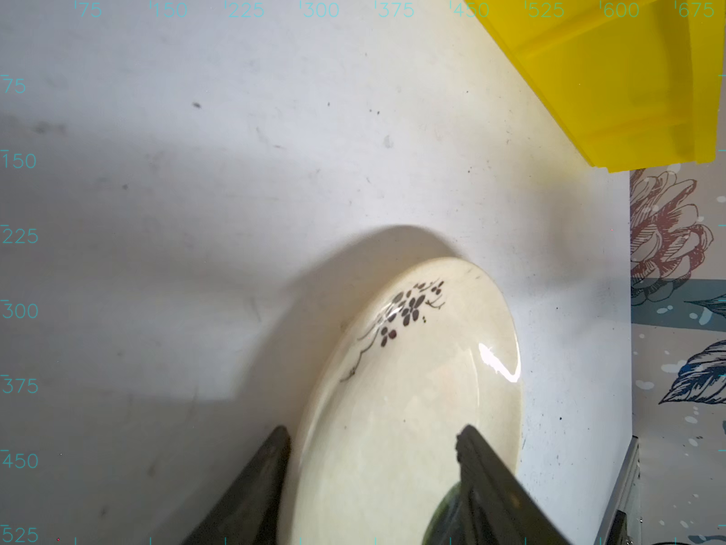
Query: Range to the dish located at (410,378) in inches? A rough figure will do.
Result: 5
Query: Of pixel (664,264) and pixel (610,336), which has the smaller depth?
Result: pixel (610,336)
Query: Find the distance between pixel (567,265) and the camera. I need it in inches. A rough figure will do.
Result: 12
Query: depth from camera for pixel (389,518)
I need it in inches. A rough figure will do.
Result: 5
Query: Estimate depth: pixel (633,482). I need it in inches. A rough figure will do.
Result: 22
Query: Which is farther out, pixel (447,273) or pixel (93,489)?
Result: pixel (447,273)
